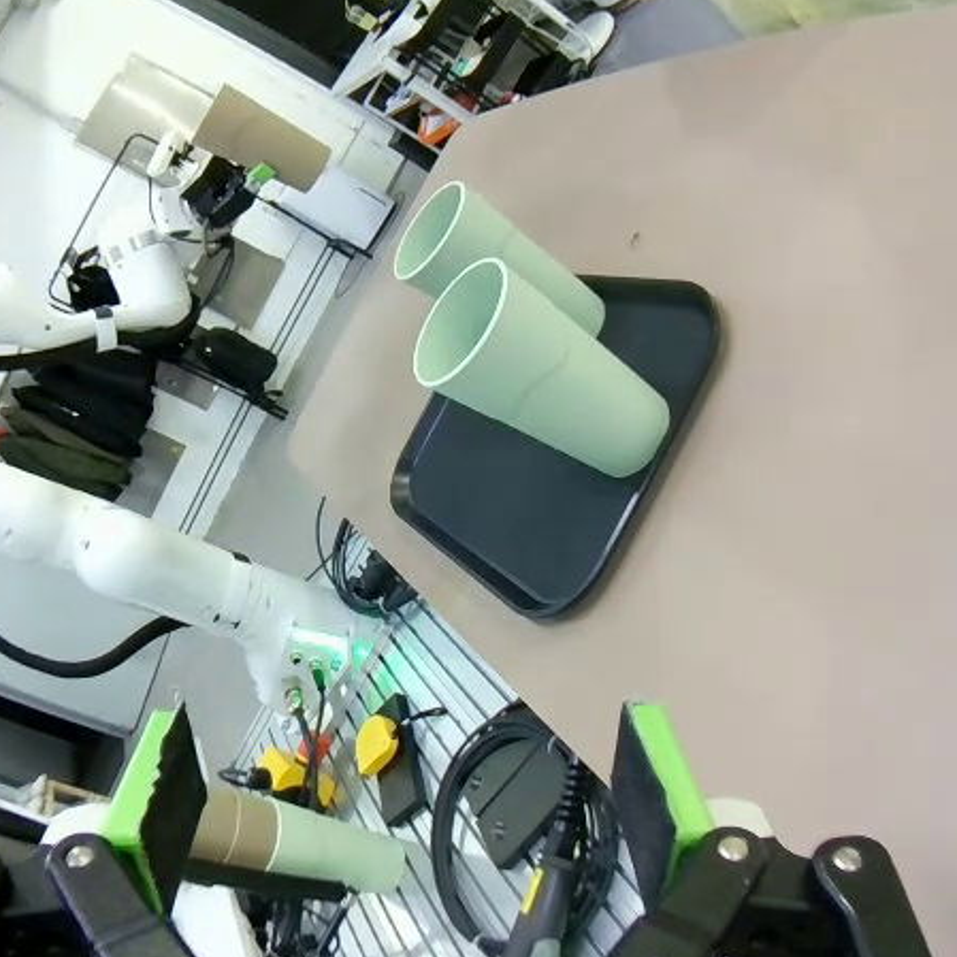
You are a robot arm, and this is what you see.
Estimate the actual length of the mint cup near 495,350. Use a full sentence.
Answer:
A ruler laid along the mint cup near 495,350 would read about 17.4 cm.
What distance separates the mint cup near 495,350 from the camera? Use a full sentence.
Answer:
The picture puts the mint cup near 495,350 at a depth of 41.7 cm.
Width across the mint cup near 495,350, please. Use a full sentence.
Answer:
The mint cup near 495,350 is roughly 7.1 cm across.
